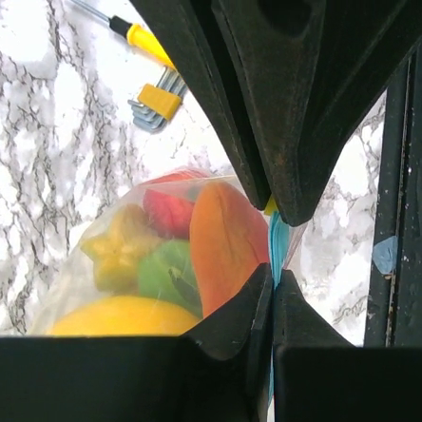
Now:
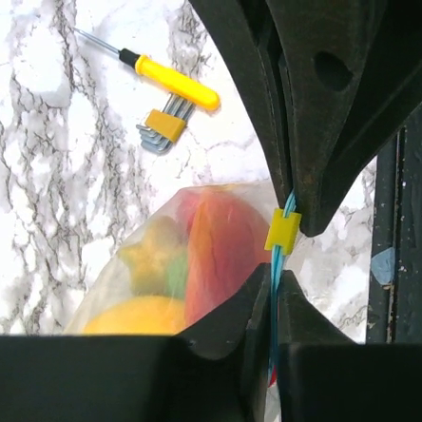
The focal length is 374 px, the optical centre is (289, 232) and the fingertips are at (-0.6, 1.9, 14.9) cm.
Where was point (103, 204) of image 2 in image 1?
[92, 185]
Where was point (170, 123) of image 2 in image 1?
[165, 99]
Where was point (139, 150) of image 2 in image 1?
[131, 128]
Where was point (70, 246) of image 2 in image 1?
[57, 228]
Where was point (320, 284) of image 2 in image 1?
[320, 273]
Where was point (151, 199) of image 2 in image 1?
[144, 180]
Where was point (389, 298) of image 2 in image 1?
[390, 289]
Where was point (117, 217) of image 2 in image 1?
[107, 198]
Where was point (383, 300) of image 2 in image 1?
[384, 290]
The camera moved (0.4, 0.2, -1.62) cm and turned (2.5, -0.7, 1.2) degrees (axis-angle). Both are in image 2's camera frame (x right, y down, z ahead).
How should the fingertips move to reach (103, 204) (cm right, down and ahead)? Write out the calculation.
Match in image 1: (92, 185)
Lens distortion: small
Without the rotation = (92, 185) rotated by (-2.5, 0.7, -1.2) degrees = (98, 206)
Disparity in x = 98 - 103 = -5 px, too small to triangulate
Estimated depth ≈ 34.3 cm
Right of the camera ≈ -17.3 cm
Down from the camera ≈ -2.6 cm
From the fingertips = (right, down, depth) - fingertips = (-17.3, -2.6, 34.3) - (-0.6, 1.9, 14.9) = (-16.7, -4.5, 19.4) cm
Would the fingertips close on that exact spot? no
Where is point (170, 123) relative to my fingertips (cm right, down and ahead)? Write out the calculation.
Match in image 1: (165, 99)
Lens distortion: small
Without the rotation = (165, 99) rotated by (-2.5, 0.7, -1.2) degrees = (169, 120)
Disparity in y = 120 - 123 = -3 px, too small to triangulate
Estimated depth ≈ 35.1 cm
Right of the camera ≈ -11.3 cm
Down from the camera ≈ -10.4 cm
From the fingertips = (right, down, depth) - fingertips = (-11.3, -10.4, 35.1) - (-0.6, 1.9, 14.9) = (-10.7, -12.3, 20.2) cm
Would the fingertips close on that exact spot? no
